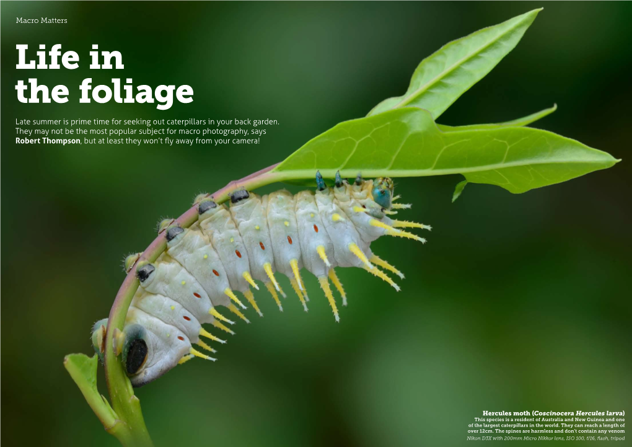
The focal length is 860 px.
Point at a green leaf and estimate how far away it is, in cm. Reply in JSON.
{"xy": [442, 153], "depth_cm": 23.8}
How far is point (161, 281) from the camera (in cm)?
25.9
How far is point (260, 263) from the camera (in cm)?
26.6
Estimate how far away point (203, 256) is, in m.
0.261
